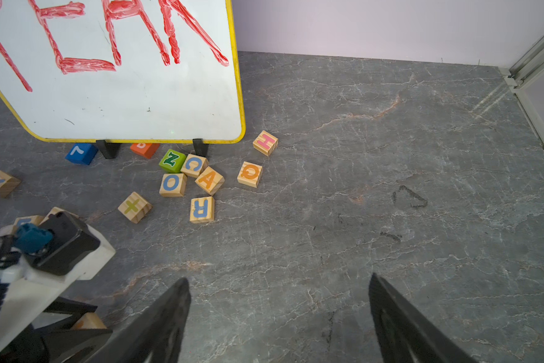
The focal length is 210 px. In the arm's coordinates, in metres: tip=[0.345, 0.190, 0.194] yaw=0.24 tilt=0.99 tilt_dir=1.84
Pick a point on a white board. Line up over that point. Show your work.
White board: pixel (124, 98)
Spot straight below the gripper: (283, 298)
Offset right in the image ≈ -0.224 m
Offset up in the image ≈ 0.226 m
Image right, in the arm's axes = (cos(yaw), sin(yaw)) = (cos(0.24), sin(0.24)) = (0.971, 0.238)
Image up, in the arm's axes = (-sin(yaw), cos(yaw)) = (-0.238, 0.971)
Move = offset right × image right + offset up × image up = -0.224 × (0.971, 0.238) + 0.226 × (-0.238, 0.971) = (-0.271, 0.166) m
New position = tip + move = (0.345, 0.190) + (-0.271, 0.166) = (0.074, 0.356) m
Distance to move = √((-0.271)² + 0.166²) = 0.318 m
Lined up already (within 0.02 m)? 0.318 ≥ 0.02, so no
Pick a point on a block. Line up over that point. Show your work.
Block: pixel (209, 180)
Spot straight below the gripper: (283, 298)
Offset right in the image ≈ -0.110 m
Offset up in the image ≈ 0.140 m
Image right, in the arm's axes = (cos(yaw), sin(yaw)) = (cos(0.24), sin(0.24)) = (0.971, 0.238)
Image up, in the arm's axes = (-sin(yaw), cos(yaw)) = (-0.238, 0.971)
Move = offset right × image right + offset up × image up = -0.110 × (0.971, 0.238) + 0.140 × (-0.238, 0.971) = (-0.140, 0.110) m
New position = tip + move = (0.345, 0.190) + (-0.140, 0.110) = (0.205, 0.300) m
Distance to move = √((-0.140)² + 0.110²) = 0.178 m
Lined up already (within 0.02 m)? 0.178 ≥ 0.02, so no
